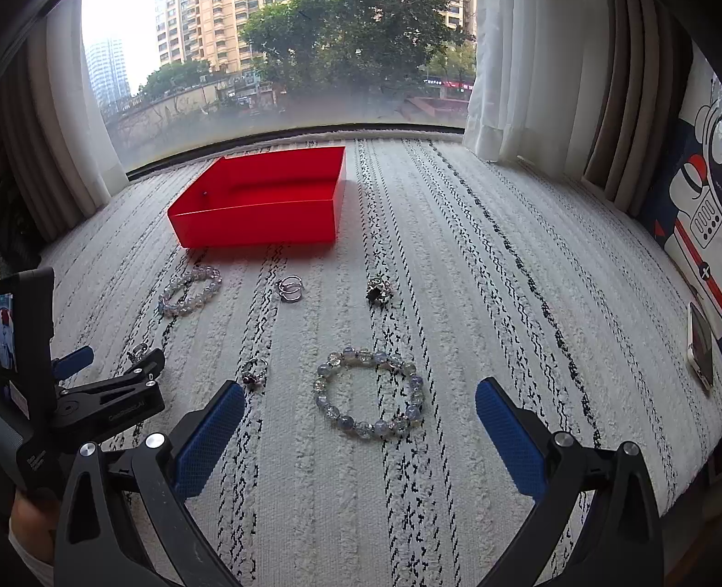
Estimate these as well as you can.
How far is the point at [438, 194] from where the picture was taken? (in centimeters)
38.0
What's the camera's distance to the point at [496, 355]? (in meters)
0.202
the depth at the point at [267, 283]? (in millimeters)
263
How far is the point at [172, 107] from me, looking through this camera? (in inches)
18.8
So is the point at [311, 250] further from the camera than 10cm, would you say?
Yes
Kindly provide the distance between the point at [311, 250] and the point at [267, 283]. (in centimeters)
6.0
